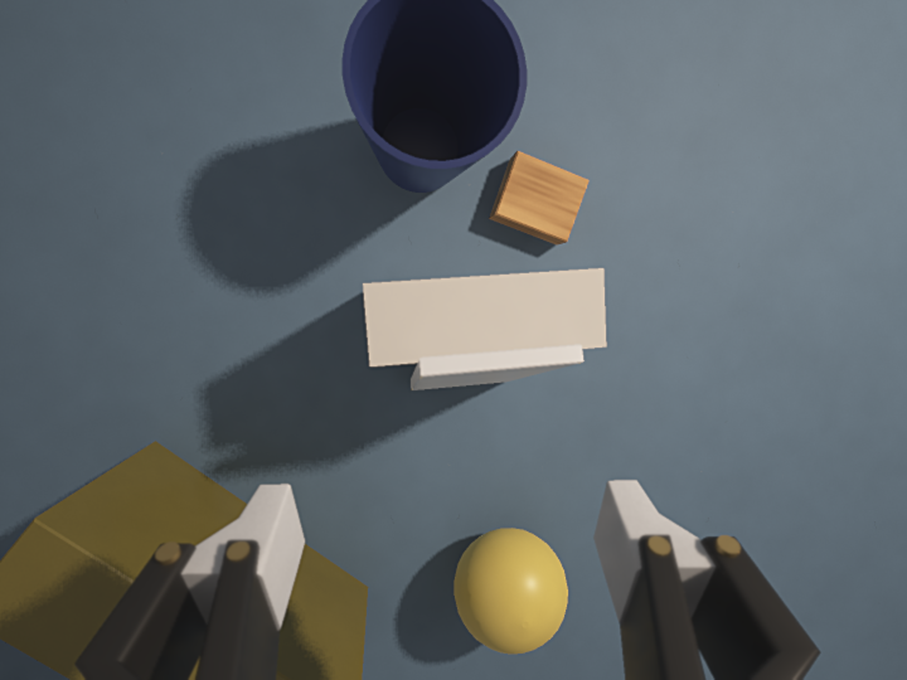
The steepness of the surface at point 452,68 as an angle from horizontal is 84°.
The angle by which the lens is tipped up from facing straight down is 9°.
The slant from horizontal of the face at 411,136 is 0°.
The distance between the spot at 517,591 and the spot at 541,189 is 8.8 inches.
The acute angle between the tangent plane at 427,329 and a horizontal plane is 0°.
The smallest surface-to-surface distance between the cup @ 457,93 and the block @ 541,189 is 1.0 inches.
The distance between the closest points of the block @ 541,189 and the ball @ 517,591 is 6.9 inches.
